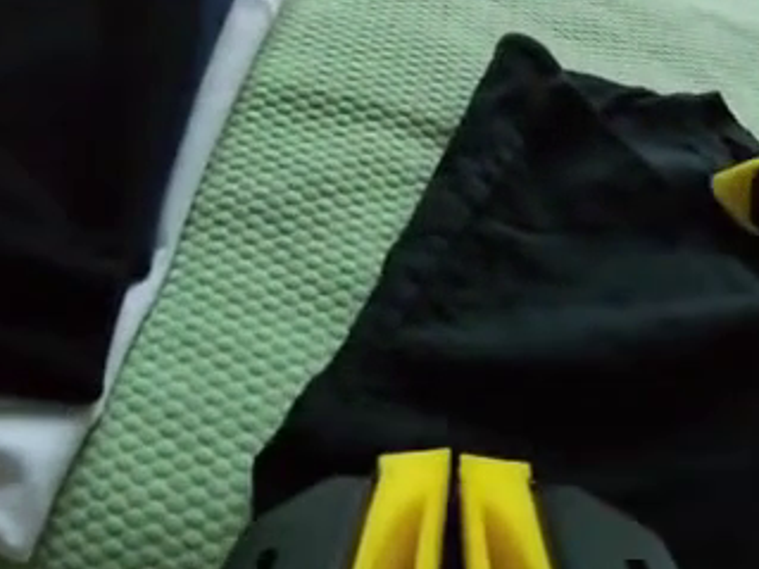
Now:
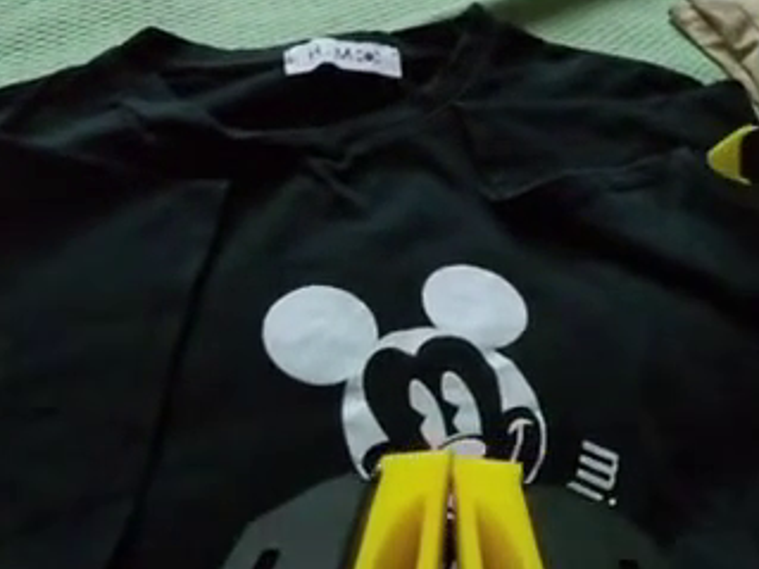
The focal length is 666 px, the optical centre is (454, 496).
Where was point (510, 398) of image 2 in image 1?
out of view
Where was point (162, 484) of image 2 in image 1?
[727, 507]
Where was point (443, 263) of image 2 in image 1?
out of view
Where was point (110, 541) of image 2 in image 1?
[679, 540]
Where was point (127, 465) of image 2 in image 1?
[702, 477]
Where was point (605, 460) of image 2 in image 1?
out of view
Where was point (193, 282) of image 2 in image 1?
out of view
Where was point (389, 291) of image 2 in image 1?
out of view
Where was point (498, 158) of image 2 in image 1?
out of view
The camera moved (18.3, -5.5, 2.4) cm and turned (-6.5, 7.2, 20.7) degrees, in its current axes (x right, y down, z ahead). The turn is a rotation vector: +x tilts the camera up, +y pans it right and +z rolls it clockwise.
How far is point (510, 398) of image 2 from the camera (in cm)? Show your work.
Same point in image 1: out of view, so can't triangulate
Depth by eye: about 28.2 cm
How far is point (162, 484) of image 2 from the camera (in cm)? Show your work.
Same point in image 1: (727, 507)
Lens distortion: too large to triangulate
Depth by eye: about 24.7 cm
